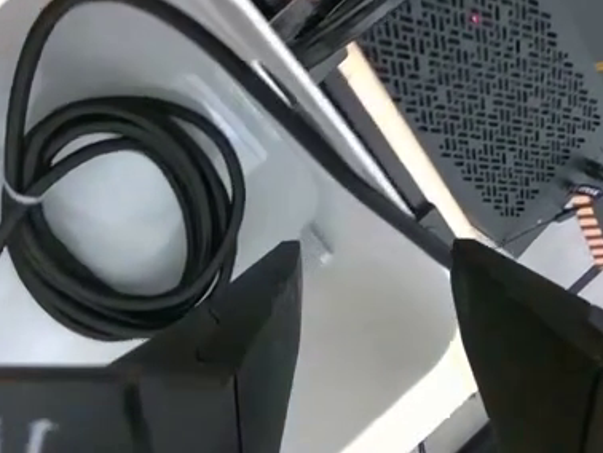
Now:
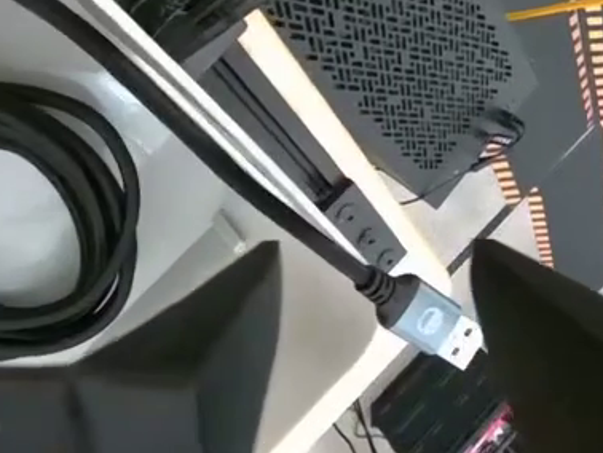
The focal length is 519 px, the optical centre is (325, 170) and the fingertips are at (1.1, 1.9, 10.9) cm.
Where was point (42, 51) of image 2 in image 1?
[177, 74]
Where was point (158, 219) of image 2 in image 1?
[256, 227]
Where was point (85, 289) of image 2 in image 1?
[188, 282]
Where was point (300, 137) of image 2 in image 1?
[389, 163]
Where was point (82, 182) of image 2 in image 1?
[198, 188]
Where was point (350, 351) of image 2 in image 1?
[418, 368]
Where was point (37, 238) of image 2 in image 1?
[153, 236]
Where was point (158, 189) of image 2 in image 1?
[260, 201]
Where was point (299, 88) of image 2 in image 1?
[388, 120]
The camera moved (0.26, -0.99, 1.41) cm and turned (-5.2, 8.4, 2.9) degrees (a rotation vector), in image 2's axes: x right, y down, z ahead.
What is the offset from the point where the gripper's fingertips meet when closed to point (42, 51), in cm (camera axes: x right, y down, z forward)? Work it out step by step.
Match in image 1: (177, 74)
Lens distortion: small
Without the rotation = (177, 74) rotated by (5.2, -8.4, -2.9) degrees = (80, 28)
Disparity in x = 80 - 42 = 38 px
Pixels from centre = 80 - 325 = -245 px
Depth = (focal length * move right - pixels from centre * move ahead) / disparity = (519 * 0.26 - (-245) * 1.41) / 38 = (134.94 - (-345.45)) / 38 = 480.39 / 38 = 12.6 cm
Right of the camera = (x - centre x) * depth / focal length = (42 - 325) * 12.6 / 519 = -6.9 cm
Down from the camera = (y - centre y) * depth / focal length = (51 - 170) * 12.6 / 519 = -2.9 cm
Offset = (right, down, depth) - fingertips = (-6.9, -2.9, 12.6) - (1.1, 1.9, 10.9) = (-8.0, -4.8, 1.7) cm
Would the fingertips close on that exact spot? no
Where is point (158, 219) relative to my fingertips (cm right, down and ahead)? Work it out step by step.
Match in image 1: (256, 227)
Lens distortion: small
Without the rotation = (256, 227) rotated by (5.2, -8.4, -2.9) degrees = (179, 186)
Disparity in y = 186 - 219 = -33 px
Pixels from centre = 186 - 170 = 16 px
Depth = (focal length * move down - pixels from centre * move ahead) / disparity = (519 * (-0.99) - 16 * 1.41) / (-33) = (-513.81 - 22.56) / (-33) = -536.37 / (-33) = 16.3 cm
Right of the camera = (x - centre x) * depth / focal length = (158 - 325) * 16.3 / 519 = -5.2 cm
Down from the camera = (y - centre y) * depth / focal length = (219 - 170) * 16.3 / 519 = 1.5 cm
Offset = (right, down, depth) - fingertips = (-5.2, 1.5, 16.3) - (1.1, 1.9, 10.9) = (-6.3, -0.4, 5.4) cm
Would the fingertips close on that exact spot? no
